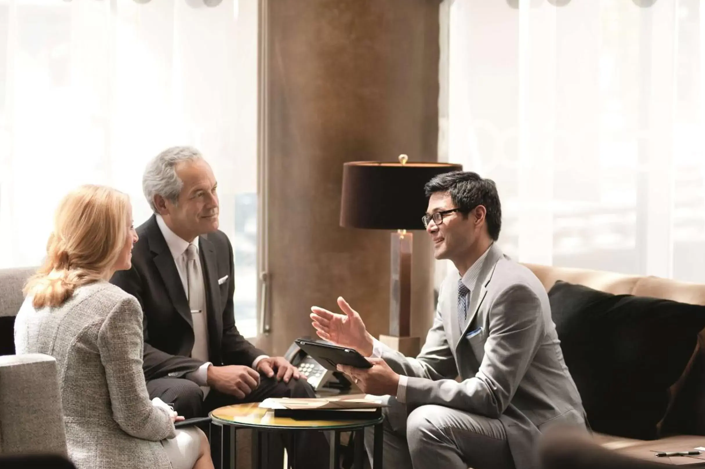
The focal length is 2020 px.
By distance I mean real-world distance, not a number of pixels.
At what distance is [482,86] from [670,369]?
2951 mm

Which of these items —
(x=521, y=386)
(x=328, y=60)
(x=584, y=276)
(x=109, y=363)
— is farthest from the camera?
(x=328, y=60)

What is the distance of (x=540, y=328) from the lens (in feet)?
21.0

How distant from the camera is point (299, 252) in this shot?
9.50m

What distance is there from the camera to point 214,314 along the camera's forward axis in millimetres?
7633

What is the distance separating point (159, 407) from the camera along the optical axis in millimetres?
5504

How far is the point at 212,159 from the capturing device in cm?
910

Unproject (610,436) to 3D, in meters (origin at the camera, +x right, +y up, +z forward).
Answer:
(0.87, -0.68, 6.84)

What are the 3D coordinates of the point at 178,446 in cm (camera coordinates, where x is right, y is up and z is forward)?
(-49, -60, 571)

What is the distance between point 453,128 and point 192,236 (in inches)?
93.6

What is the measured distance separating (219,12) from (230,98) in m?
0.40

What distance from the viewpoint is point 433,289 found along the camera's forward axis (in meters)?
10.0

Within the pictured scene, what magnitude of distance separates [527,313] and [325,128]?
3193 millimetres

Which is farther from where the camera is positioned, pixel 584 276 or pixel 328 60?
pixel 328 60

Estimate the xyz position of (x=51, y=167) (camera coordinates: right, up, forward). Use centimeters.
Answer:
(-121, 27, 812)

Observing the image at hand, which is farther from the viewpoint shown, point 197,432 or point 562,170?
point 562,170

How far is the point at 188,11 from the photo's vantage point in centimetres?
889

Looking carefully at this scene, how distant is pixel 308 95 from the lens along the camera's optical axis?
368 inches

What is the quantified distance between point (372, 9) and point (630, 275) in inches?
91.0

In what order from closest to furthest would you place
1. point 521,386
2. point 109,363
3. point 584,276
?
point 109,363 < point 521,386 < point 584,276

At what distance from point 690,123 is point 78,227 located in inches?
143

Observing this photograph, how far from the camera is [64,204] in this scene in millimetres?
5579

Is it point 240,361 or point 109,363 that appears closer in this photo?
point 109,363
